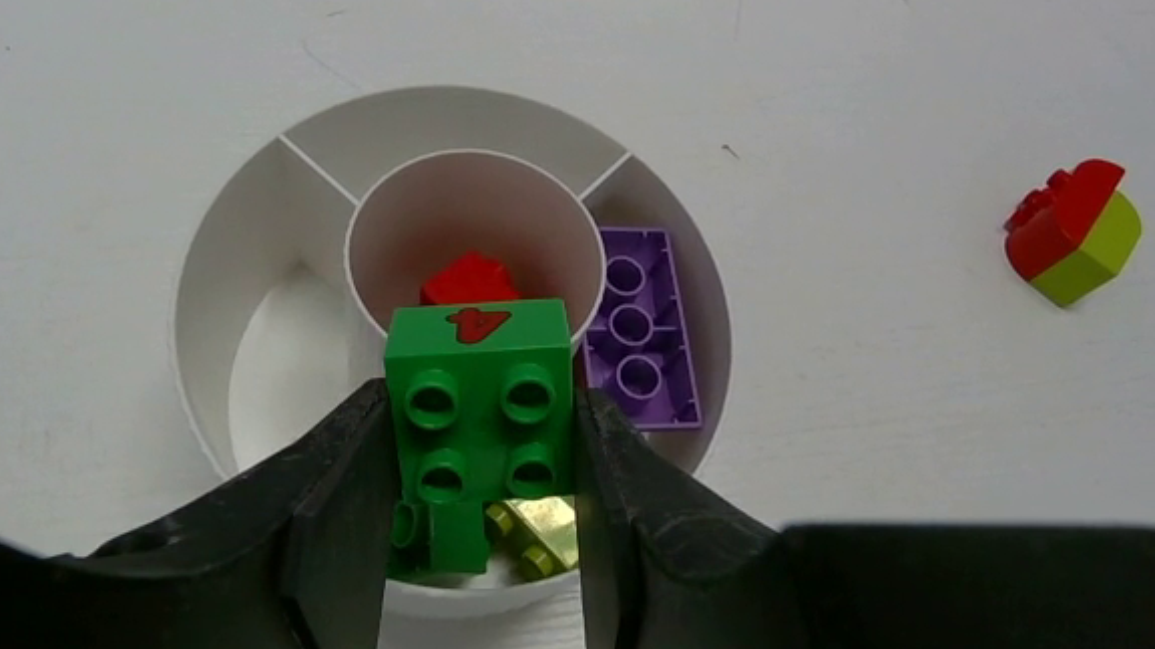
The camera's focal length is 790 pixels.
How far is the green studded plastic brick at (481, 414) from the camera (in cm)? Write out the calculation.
Actual span ≈ 3.6 cm
Edges: (474, 306), (487, 500)
Span in pixels = sqrt((487 - 474)^2 + (500 - 306)^2) = 194 px
Distance = focal length * actual span / span in pixels = 790 * 3.6 / 194 = 14.7 cm
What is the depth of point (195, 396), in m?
0.199
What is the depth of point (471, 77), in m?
0.368
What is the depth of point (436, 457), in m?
0.139
